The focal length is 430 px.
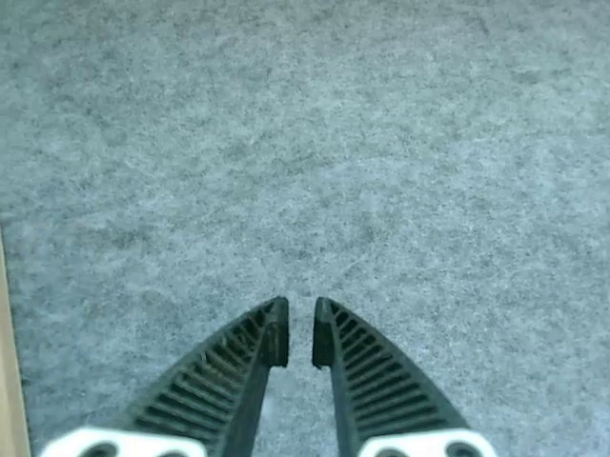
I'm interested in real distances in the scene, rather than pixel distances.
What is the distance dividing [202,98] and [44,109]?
0.075 meters

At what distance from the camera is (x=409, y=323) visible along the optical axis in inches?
6.56

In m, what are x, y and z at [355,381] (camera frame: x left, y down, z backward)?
(-0.009, 0.033, -0.093)

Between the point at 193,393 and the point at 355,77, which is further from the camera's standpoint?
the point at 355,77

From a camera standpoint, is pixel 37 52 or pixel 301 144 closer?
pixel 301 144

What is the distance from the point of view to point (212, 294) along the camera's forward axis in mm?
170

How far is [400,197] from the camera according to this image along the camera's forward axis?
0.626 ft

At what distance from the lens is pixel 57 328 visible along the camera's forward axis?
16.3cm

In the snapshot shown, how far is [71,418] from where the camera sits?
150mm

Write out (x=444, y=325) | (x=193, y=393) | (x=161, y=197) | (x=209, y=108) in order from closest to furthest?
1. (x=193, y=393)
2. (x=444, y=325)
3. (x=161, y=197)
4. (x=209, y=108)

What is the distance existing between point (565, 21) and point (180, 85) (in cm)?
21.7

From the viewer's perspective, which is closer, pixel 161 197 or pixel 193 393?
pixel 193 393

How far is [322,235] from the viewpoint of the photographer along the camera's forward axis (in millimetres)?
182

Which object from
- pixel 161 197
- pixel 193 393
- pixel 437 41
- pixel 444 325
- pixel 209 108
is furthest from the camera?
pixel 437 41

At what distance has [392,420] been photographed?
0.083 metres

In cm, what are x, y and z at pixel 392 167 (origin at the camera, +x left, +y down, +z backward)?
(-3.5, -2.9, -19.8)

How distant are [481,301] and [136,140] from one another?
0.168 m

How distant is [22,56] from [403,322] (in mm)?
232

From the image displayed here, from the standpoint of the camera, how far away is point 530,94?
0.219 metres

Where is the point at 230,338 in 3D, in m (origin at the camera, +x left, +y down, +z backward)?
(0.021, 0.027, -0.108)

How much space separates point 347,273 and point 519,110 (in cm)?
12.4

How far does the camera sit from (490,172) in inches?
7.76

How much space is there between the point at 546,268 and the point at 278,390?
118 millimetres
